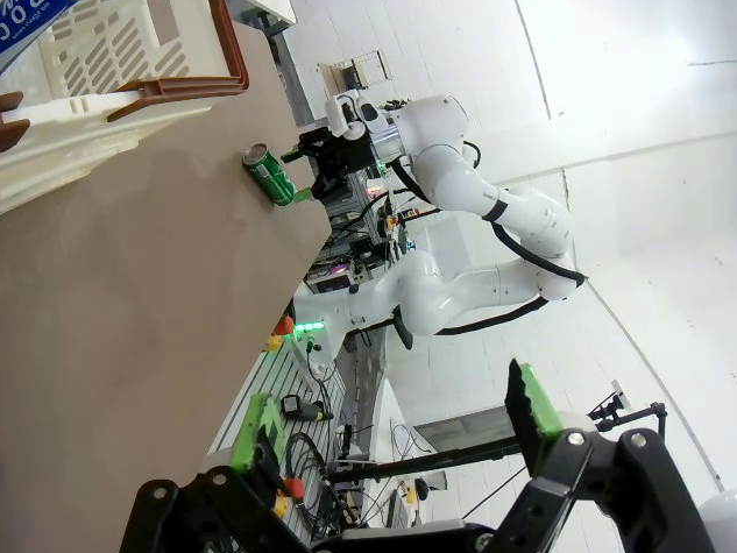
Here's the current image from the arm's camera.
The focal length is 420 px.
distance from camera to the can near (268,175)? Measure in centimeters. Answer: 74.2 cm
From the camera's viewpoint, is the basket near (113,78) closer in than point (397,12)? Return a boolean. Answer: true
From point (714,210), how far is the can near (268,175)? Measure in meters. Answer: 5.398 m
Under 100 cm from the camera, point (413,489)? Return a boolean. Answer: false
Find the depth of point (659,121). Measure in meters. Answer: 3.627 m
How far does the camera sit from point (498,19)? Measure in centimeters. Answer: 357.9 cm
